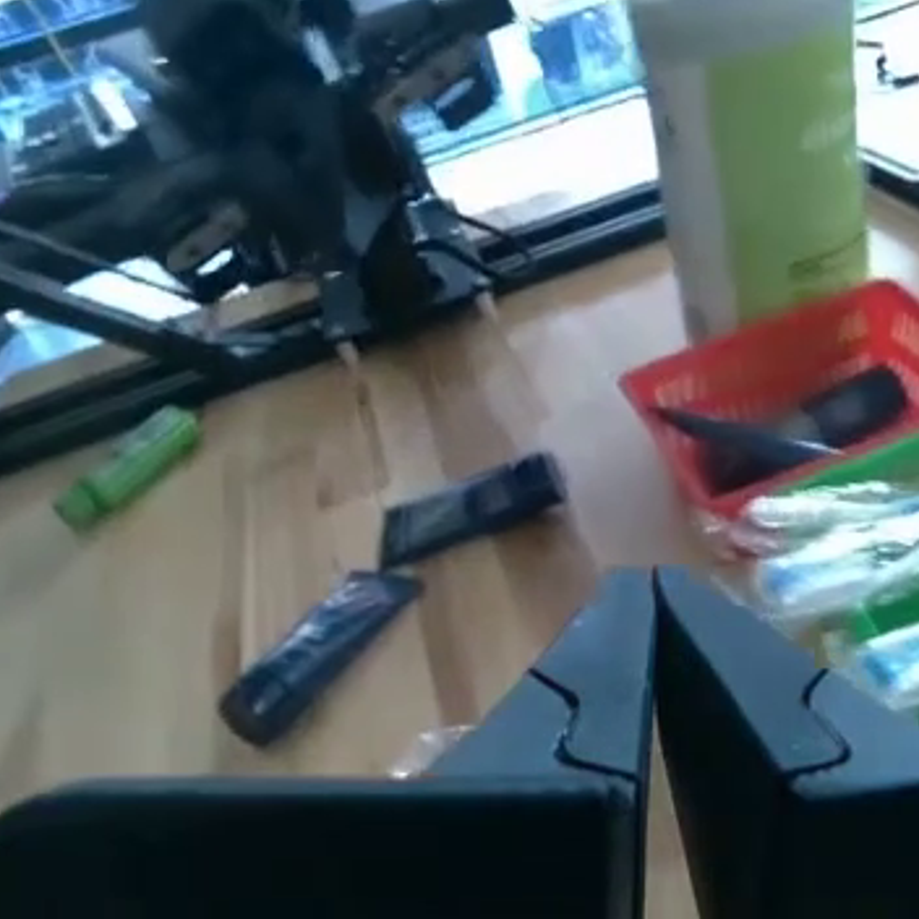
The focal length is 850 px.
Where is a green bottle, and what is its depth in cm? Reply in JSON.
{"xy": [160, 439], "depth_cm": 54.8}
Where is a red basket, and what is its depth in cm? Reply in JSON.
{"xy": [758, 369], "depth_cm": 43.4}
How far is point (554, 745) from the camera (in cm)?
6.2
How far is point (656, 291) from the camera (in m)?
0.59
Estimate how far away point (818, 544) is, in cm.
28.5
